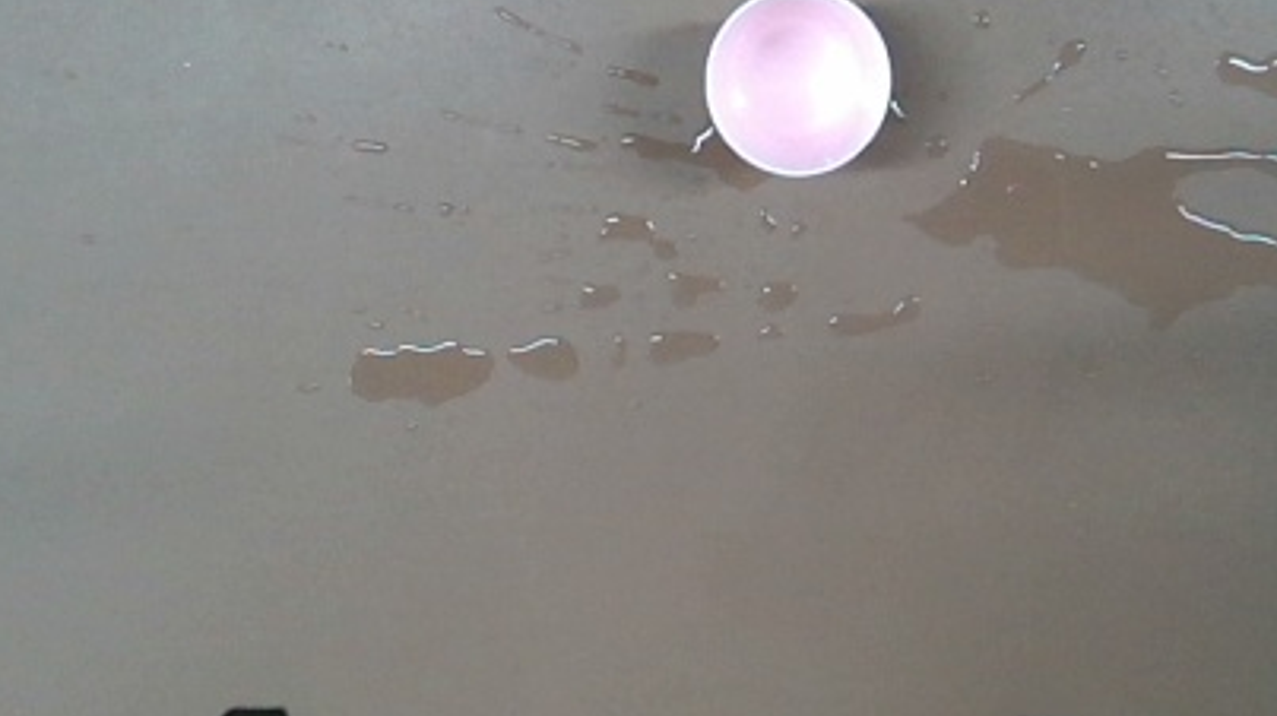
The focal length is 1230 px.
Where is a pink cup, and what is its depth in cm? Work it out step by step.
Pixel: (796, 64)
Edges: (708, 80), (888, 80)
Apparent size = 888 - 708 = 180 px
Real size ≈ 7.7 cm
Distance = focal length · real size / apparent size = 1230 · 7.7 / 180 = 52.6 cm
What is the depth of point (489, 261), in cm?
61.2
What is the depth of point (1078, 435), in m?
0.621
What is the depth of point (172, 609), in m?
0.662
